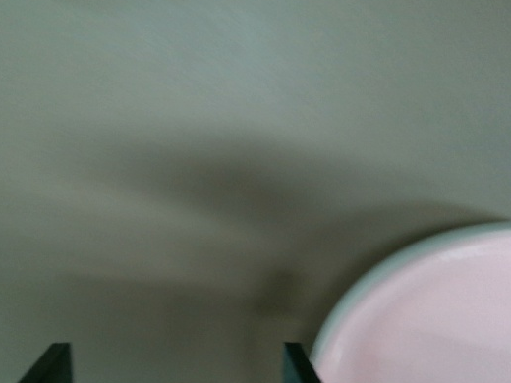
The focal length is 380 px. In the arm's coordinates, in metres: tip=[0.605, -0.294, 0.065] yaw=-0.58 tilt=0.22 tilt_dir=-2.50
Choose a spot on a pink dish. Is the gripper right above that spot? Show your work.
Pink dish: at (418, 337)
Where the gripper would land: (192, 278)
Gap right in the picture ≈ 0.131 m
Gap up in the picture ≈ -0.030 m
Picture right, in the arm's axes = (cos(yaw), sin(yaw)) = (cos(-0.58), sin(-0.58)) = (0.836, -0.548)
Picture up, in the arm's axes = (-sin(yaw), cos(yaw)) = (0.548, 0.836)
Move = gap right × picture right + gap up × picture up = 0.131 × (0.836, -0.548) + (-0.030) × (0.548, 0.836) = (0.093, -0.097) m
Target = tip + move = (0.605, -0.294) + (0.093, -0.097) = (0.698, -0.391) m
Distance to move = √(0.093² + (-0.097)²) = 0.134 m
Lined up (within 0.02 m)? 0.134 ≥ 0.02, so no
